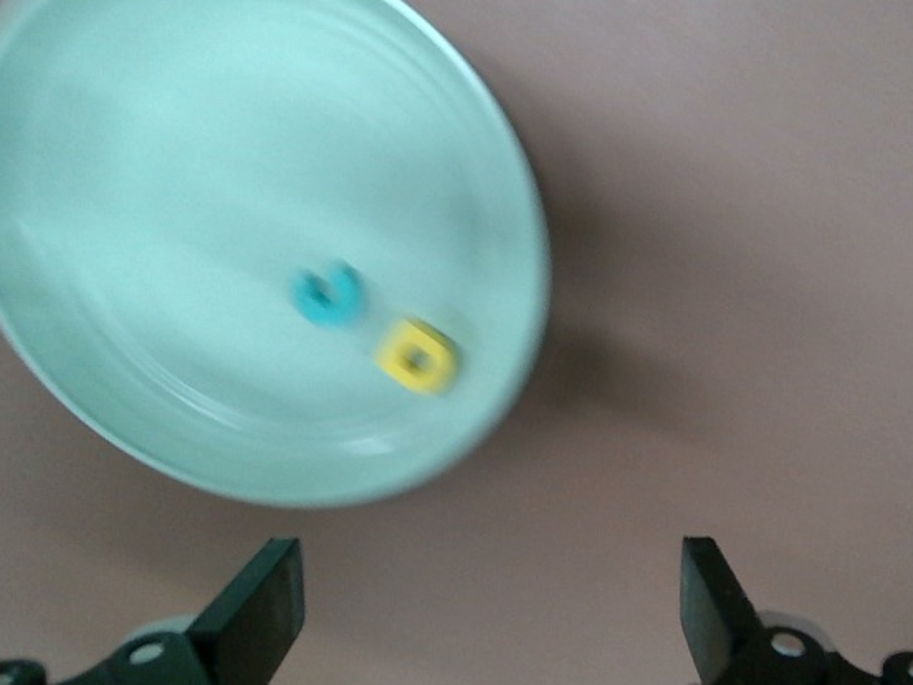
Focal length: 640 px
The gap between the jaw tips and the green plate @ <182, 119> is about 17.9 cm.
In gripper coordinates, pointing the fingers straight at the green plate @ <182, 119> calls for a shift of 11.2 cm left and 12.2 cm up.
